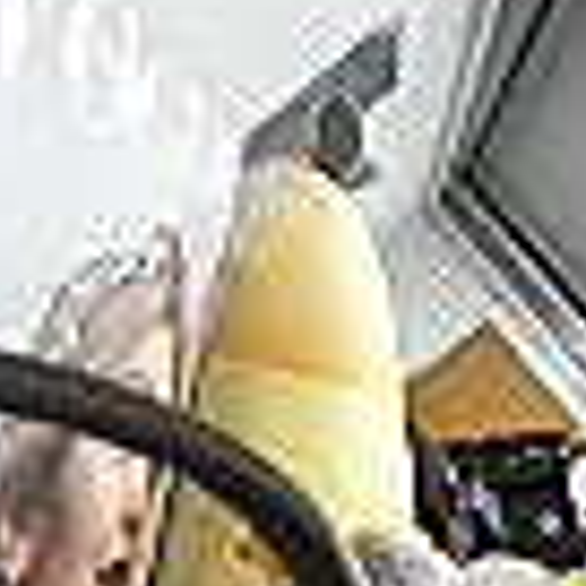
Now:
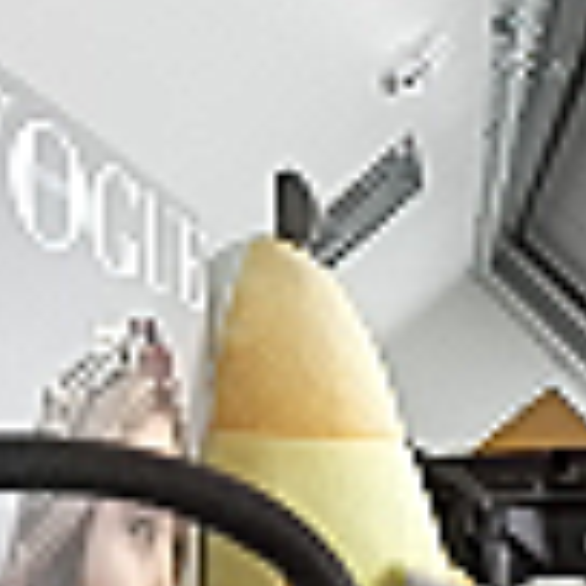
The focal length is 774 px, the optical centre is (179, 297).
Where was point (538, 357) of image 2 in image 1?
[478, 292]
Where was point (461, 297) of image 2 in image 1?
[409, 231]
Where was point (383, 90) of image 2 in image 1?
out of view
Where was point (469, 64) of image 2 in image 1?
out of view
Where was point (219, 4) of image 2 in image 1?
out of view
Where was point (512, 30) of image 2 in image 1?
out of view
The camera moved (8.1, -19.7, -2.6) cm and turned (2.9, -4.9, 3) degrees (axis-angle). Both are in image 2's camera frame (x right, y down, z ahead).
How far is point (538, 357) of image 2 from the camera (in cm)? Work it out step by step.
Same point in image 1: (478, 292)
Lens distortion: small
Without the rotation = (478, 292) rotated by (-2.9, 4.9, -3) degrees = (557, 314)
Disparity in y = 314 - 357 = -43 px
Pixels from centre = 314 - 297 = 17 px
Depth = (focal length · move down - pixels from centre · move ahead) / disparity = (774 · (-19.7) - 17 · (-2.6)) / (-43) = (-15247.8 - (-44.2)) / (-43) = -15203.6 / (-43) = 353.6 cm
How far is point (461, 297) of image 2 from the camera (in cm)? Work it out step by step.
Same point in image 1: (409, 231)
Lens distortion: small
Without the rotation = (409, 231) rotated by (-2.9, 4.9, -3) degrees = (479, 255)
Disparity in y = 255 - 297 = -42 px
Pixels from centre = 255 - 297 = -42 px
Depth = (focal length · move down - pixels from centre · move ahead) / disparity = (774 · (-19.7) - (-42) · (-2.6)) / (-42) = (-15247.8 - 109.2) / (-42) = -15357 / (-42) = 365.6 cm
